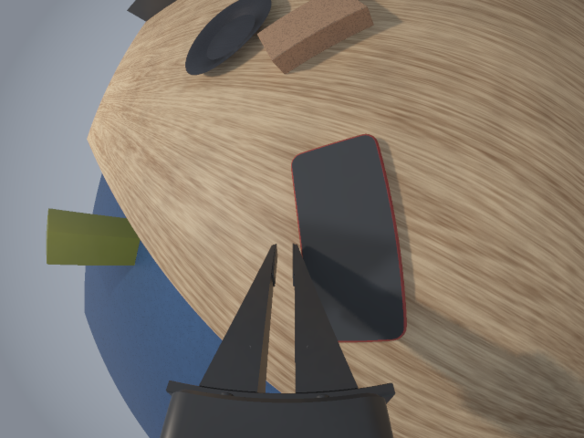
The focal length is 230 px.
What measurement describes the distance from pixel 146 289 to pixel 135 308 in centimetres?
44.6

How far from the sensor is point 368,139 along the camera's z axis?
163 mm

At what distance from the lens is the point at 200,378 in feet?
4.930

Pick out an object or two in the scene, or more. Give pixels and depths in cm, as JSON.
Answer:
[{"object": "plate", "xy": [225, 35], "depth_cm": 28.4}, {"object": "phone", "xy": [351, 238], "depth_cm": 16.3}, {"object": "box", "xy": [313, 30], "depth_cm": 17.5}]

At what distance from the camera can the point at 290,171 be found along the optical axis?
20.2cm

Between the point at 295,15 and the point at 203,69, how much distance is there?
0.154 metres

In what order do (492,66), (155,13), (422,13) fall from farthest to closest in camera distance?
(155,13) > (422,13) > (492,66)

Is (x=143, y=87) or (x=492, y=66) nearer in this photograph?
(x=492, y=66)

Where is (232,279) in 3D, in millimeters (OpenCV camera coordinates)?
(-59, 60, 222)

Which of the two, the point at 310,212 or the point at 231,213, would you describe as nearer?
the point at 310,212

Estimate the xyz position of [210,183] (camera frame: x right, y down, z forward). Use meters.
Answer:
(-0.092, -0.040, 0.252)

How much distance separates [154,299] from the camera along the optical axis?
1865mm

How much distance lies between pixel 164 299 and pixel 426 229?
7.065ft

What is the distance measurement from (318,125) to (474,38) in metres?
0.184

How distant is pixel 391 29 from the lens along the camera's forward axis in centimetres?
16.4

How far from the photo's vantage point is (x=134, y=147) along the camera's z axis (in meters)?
0.390

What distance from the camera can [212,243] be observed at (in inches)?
9.48

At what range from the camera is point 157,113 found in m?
0.356
